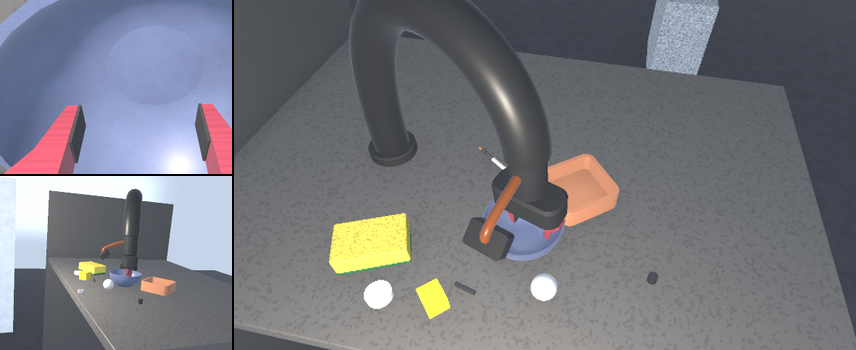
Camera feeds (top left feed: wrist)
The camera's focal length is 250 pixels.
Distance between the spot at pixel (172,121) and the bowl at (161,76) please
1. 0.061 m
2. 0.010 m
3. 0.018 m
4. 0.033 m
4
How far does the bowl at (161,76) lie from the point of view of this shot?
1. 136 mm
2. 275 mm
1
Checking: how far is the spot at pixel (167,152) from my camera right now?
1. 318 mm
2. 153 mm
2
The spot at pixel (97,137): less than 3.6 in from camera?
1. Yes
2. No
2
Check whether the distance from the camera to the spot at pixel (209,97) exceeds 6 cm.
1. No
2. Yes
2
